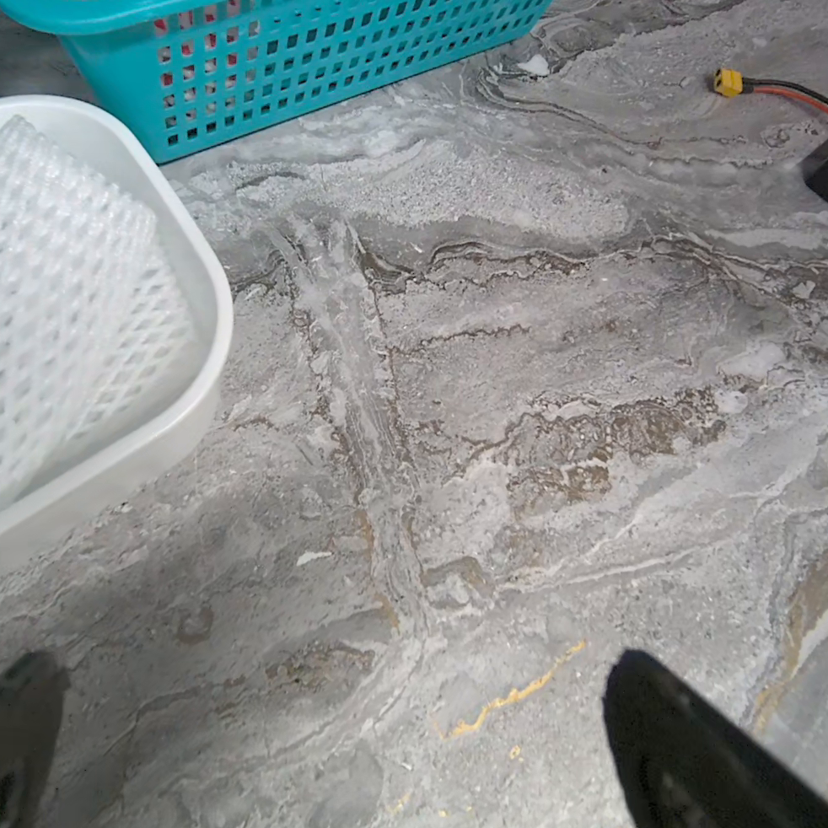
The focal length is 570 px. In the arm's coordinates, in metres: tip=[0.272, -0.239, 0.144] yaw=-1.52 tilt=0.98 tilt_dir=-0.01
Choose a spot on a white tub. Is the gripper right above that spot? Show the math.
White tub: pixel (211, 310)
Where the gripper would land: (309, 698)
Offset right in the image ≈ -0.041 m
Offset up in the image ≈ 0.116 m
Image right, in the arm's axes = (cos(yaw), sin(yaw)) = (cos(-1.52), sin(-1.52)) = (0.051, -0.999)
Image up, in the arm's axes = (-sin(yaw), cos(yaw)) = (0.999, 0.051)
Move = offset right · image right + offset up · image up = -0.041 · (0.051, -0.999) + 0.116 · (0.999, 0.051) = (0.114, 0.047) m
Target = tip + move = (0.272, -0.239) + (0.114, 0.047) = (0.386, -0.192) m
Length of the move = √(0.114² + 0.047²) = 0.123 m
Lined up (within 0.02 m)? 0.123 ≥ 0.02, so no
